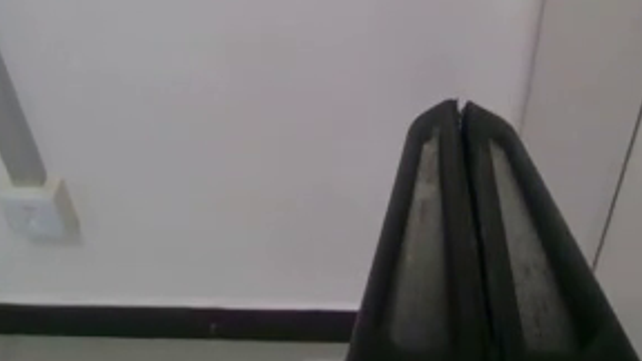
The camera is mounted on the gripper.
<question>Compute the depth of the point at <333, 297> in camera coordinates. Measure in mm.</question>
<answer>Maybe 1104 mm.</answer>
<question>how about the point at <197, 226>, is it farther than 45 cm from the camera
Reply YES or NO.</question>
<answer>YES</answer>
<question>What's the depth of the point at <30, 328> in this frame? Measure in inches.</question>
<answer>46.9 in from the camera.</answer>
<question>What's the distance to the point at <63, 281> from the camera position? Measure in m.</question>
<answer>I'd say 1.123 m.</answer>
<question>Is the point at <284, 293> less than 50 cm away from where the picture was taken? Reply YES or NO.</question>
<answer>NO</answer>
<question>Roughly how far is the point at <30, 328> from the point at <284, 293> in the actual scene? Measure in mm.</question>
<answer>Straight line: 406 mm.</answer>
